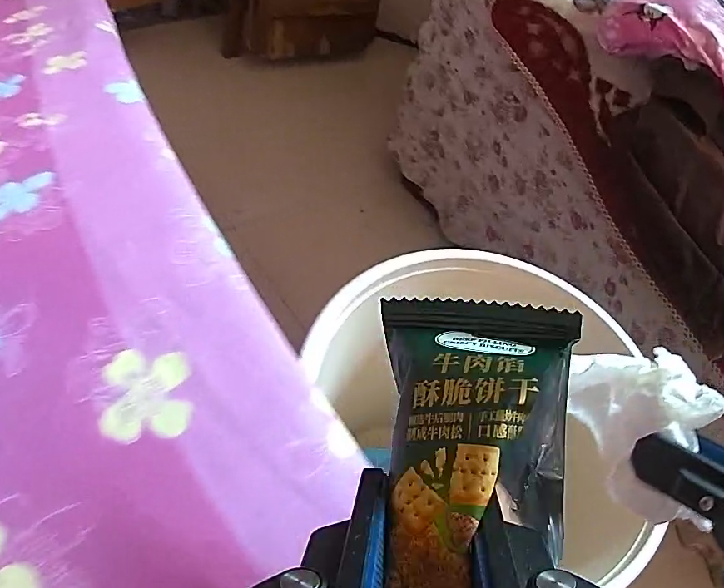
How far is the cream bin at (349, 329) from me, looking through this camera? Roughly is fine. Use a full sentence.
The camera sees the cream bin at (349, 329) at a depth of 350mm.

What's the camera depth reading for the pink flowered table at (57, 321)? Roughly is fine. Use a full sentence.
The camera is separated from the pink flowered table at (57, 321) by 186mm.

What's farther from the viewpoint: the dark green biscuit wrapper at (482, 421) or the point at (594, 2)? Use a full sentence.
Of the dark green biscuit wrapper at (482, 421) and the point at (594, 2), the more remote from the camera is the point at (594, 2).

Next: depth of the point at (596, 37) minus depth of the tissue at (640, 404). Roughly is fine. Use a full sentence.
The point at (596, 37) is more remote from the camera than the tissue at (640, 404) by 355mm.

